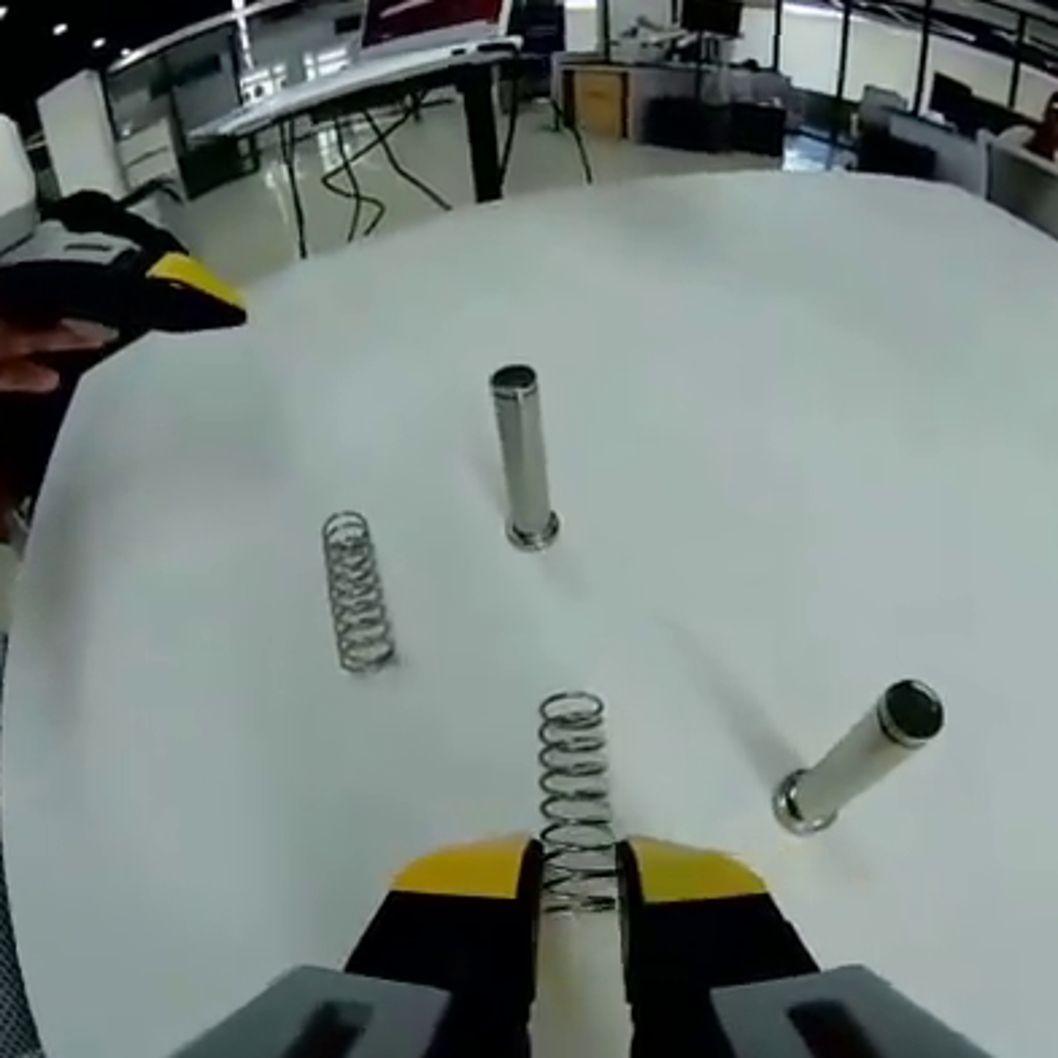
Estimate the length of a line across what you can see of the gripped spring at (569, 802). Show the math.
Actual size ≈ 1.7 cm
Edges: (541, 802), (611, 802)
Size in pixels = 611 − 541 = 70 px
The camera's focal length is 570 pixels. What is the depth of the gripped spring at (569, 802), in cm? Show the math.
Distance from the camera = focal length × actual size / size in pixels = 570 × 1.7 / 70 = 13.8 cm
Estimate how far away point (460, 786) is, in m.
0.14
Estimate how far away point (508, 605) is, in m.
0.17
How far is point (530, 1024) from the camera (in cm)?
10.1
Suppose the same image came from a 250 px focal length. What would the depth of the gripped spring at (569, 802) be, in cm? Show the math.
Distance from the camera = focal length × actual size / size in pixels = 250 × 1.7 / 70 = 6.1 cm
